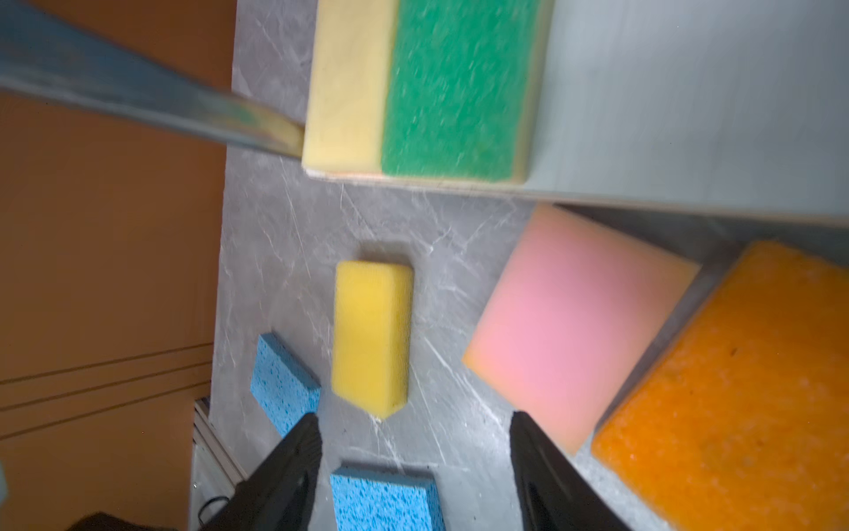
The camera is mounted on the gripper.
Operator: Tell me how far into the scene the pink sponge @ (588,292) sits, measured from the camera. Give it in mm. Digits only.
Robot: 140
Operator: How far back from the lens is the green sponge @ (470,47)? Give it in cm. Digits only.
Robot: 12.0
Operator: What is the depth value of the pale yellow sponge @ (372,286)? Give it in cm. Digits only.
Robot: 23.6
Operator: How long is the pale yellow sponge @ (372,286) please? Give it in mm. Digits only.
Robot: 112
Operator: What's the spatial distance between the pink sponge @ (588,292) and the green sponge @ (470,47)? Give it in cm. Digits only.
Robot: 11.4
